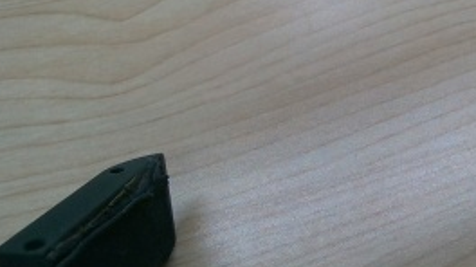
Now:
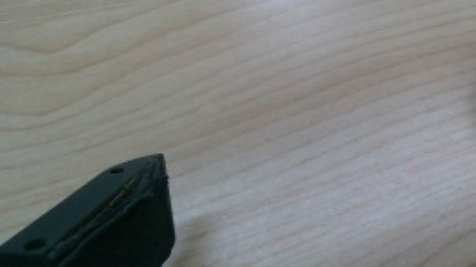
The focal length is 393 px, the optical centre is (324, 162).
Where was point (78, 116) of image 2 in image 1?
[150, 85]
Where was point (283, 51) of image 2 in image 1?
[360, 19]
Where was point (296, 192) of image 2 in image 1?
[380, 169]
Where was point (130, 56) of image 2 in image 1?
[200, 24]
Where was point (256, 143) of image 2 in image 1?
[336, 116]
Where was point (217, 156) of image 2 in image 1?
[295, 129]
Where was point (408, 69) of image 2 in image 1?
out of view
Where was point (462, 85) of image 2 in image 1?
out of view
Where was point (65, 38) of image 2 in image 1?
[134, 6]
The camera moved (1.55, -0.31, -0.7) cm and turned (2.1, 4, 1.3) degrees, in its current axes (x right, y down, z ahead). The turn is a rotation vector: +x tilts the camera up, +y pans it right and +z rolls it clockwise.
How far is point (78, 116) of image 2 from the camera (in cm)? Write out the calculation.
In image 1: (150, 85)
Lens distortion: small
Without the rotation = (150, 85) rotated by (-2.1, -4, -1.3) degrees = (116, 102)
Shift in x = 116 − 78 = 38 px
Pixels from centre = 116 − 324 = -208 px
Depth = (focal length × move right − pixels from centre × move ahead) ÷ shift = (393 × 1.55 − (-208) × (-0.7)) ÷ 38 = (609.15 − 145.6) ÷ 38 = 463.55 ÷ 38 = 12.2 cm
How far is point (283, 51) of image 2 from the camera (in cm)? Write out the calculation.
In image 1: (360, 19)
Lens distortion: small
Without the rotation = (360, 19) rotated by (-2.1, -4, -1.3) degrees = (329, 35)
Shift in x = 329 − 283 = 46 px
Pixels from centre = 329 − 324 = 5 px
Depth = (focal length × move right − pixels from centre × move ahead) ÷ shift = (393 × 1.55 − 5 × (-0.7)) ÷ 46 = (609.15 − (-3.5)) ÷ 46 = 612.65 ÷ 46 = 13.3 cm
